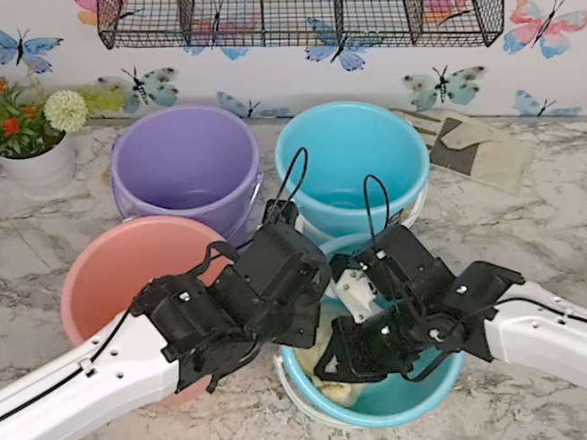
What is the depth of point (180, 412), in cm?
89.7
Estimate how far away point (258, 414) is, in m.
0.89
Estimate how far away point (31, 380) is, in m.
0.47
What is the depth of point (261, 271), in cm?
56.6
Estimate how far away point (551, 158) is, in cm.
118.4
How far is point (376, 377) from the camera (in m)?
0.74
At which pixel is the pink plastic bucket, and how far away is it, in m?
(99, 269), 0.837 m
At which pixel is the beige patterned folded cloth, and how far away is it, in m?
(462, 145), 1.198 m
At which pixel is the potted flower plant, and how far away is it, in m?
(31, 138), 1.021 m
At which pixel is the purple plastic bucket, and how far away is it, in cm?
(194, 156), 95.2 cm
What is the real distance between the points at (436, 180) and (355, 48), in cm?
26.7
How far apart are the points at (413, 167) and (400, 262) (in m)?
0.30
